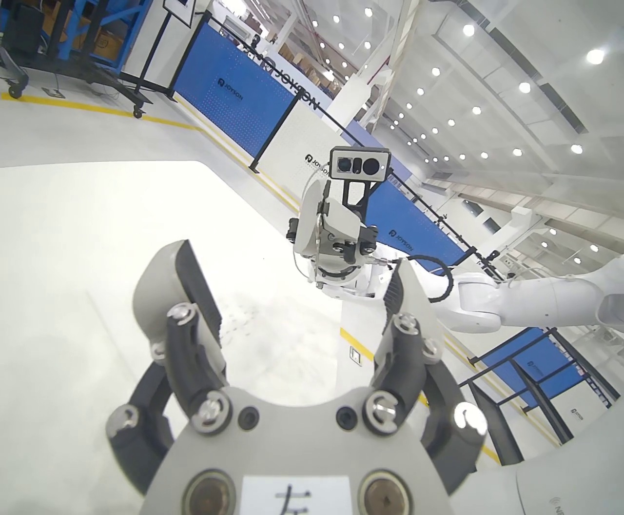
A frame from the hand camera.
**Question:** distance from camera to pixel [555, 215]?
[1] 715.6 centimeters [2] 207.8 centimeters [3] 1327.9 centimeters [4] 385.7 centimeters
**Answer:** 4

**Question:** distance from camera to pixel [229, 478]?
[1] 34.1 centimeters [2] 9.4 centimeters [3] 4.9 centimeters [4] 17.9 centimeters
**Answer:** 3

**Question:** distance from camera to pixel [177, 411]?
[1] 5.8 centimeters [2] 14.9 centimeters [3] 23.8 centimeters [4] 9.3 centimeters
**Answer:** 3

